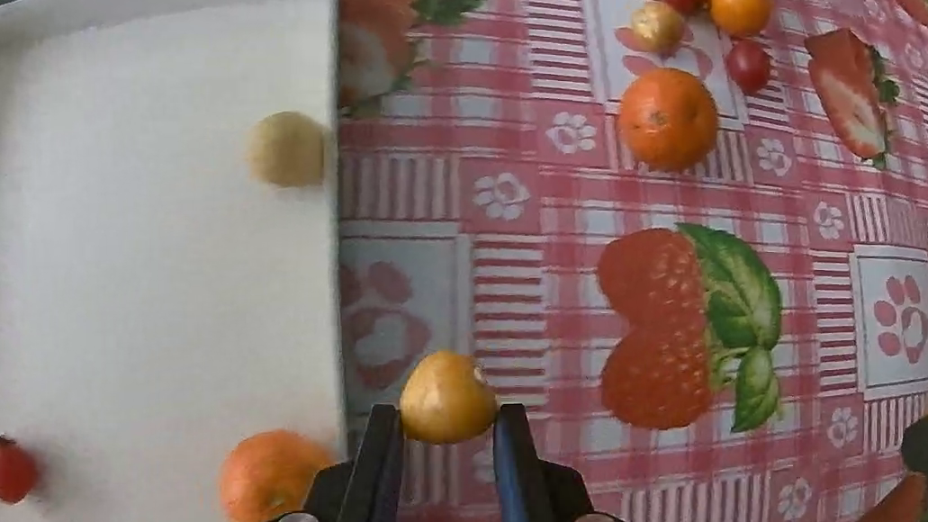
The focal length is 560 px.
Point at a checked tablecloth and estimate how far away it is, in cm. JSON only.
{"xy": [623, 202], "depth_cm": 21.1}
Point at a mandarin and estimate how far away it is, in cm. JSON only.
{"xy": [274, 478], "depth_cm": 15.1}
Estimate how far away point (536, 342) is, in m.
0.197
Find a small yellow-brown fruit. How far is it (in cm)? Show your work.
Pixel: (447, 398)
Endpoints: (437, 351), (455, 443)
Apparent size = sqrt((455 - 437)^2 + (443 - 351)^2) = 94 px
True size: about 2.0 cm
Depth = focal length * true size / apparent size = 560 * 2.0 / 94 = 11.9 cm
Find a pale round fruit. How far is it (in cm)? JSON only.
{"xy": [286, 149], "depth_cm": 17.8}
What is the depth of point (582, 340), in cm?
19.9
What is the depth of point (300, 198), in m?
0.197
